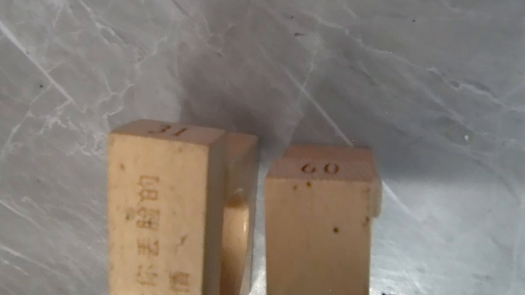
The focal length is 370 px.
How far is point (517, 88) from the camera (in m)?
0.118
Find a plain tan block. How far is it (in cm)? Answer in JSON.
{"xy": [323, 181], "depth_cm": 8.3}
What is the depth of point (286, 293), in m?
0.088
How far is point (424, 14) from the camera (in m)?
0.117
